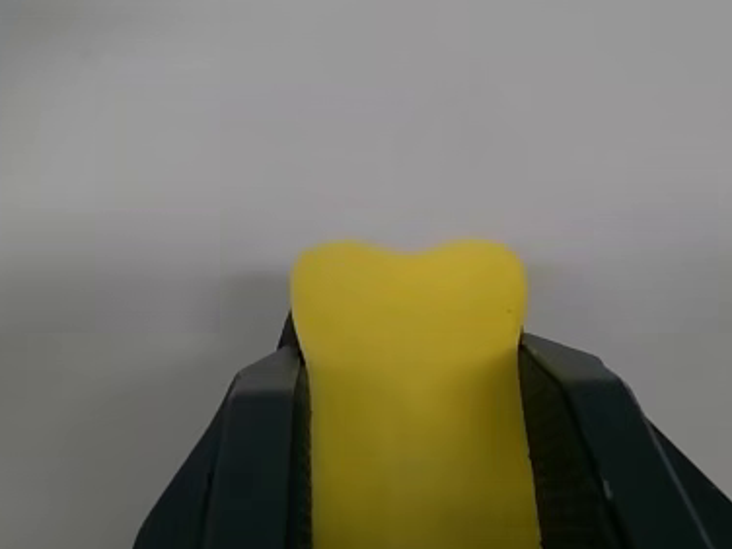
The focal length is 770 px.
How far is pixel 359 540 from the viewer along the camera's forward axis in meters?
0.080

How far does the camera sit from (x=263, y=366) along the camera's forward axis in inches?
3.38

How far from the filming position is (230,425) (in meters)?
0.072

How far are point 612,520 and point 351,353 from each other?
3.9 cm

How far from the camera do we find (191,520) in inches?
2.54

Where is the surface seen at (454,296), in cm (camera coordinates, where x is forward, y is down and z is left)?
(9.9, 0.3, -1.1)

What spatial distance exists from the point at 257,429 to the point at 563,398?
0.098 feet

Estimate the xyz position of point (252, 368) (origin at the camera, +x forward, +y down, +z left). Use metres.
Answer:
(0.085, 0.011, 0.013)

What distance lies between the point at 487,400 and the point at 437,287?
0.057 ft

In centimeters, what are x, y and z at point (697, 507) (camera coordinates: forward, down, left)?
(6.6, 2.0, -2.8)

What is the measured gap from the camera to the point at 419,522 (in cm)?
8.2

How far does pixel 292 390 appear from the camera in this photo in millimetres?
77

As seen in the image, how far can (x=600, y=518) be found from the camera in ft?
0.213

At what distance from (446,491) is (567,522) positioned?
0.61 inches

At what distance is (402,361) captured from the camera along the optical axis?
93 millimetres

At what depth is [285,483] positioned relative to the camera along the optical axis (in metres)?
0.065

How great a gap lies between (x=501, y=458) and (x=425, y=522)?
0.038 ft
